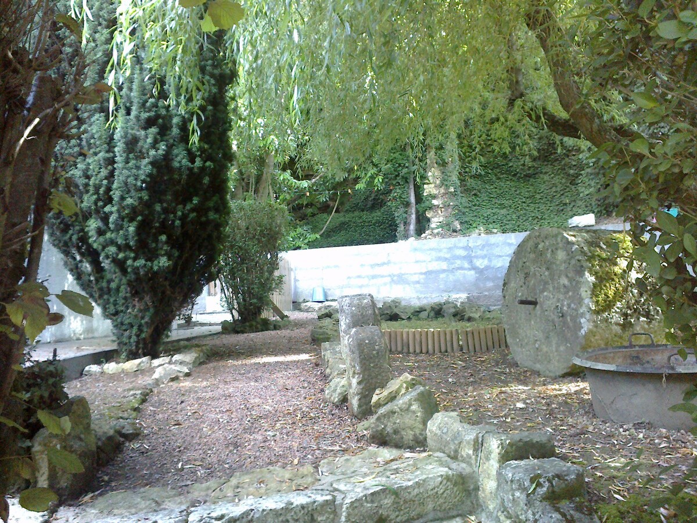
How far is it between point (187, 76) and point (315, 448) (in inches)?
133

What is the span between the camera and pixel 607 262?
4.51 metres

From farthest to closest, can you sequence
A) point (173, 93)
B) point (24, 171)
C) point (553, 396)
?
point (173, 93)
point (553, 396)
point (24, 171)

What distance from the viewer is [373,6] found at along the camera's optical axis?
11.5ft

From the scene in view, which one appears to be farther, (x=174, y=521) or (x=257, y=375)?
(x=257, y=375)

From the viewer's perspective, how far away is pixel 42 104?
4.24 feet

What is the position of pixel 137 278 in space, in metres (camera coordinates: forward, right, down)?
(6.01, -2.30, 0.19)

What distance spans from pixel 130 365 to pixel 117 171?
6.75 feet

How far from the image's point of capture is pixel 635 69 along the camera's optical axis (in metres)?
1.56

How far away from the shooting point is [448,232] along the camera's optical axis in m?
17.9

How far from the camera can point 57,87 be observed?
1329 millimetres

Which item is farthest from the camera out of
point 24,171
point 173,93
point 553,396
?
point 173,93

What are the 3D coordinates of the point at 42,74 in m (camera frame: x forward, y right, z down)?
(1.31, -0.73, -0.45)

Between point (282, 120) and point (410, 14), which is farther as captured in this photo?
point (282, 120)

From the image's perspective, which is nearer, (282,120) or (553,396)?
(553,396)

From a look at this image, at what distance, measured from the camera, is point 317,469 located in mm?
3107

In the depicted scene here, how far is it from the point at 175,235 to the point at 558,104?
4.58 m

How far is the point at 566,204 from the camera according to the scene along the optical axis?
17609 mm

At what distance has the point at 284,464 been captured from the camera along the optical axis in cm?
324

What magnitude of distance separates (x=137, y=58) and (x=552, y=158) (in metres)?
15.1

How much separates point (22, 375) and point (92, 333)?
521 cm

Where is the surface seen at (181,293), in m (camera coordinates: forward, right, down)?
(6.37, -1.94, 0.37)

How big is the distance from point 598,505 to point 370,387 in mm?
1930
